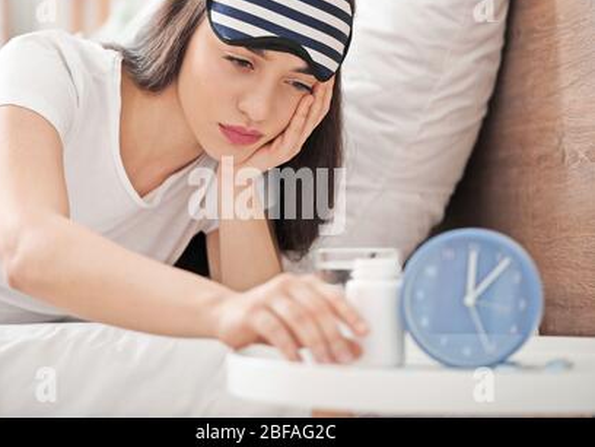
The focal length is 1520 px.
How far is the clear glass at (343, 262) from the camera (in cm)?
126.4
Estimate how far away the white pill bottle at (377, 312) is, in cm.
117.8
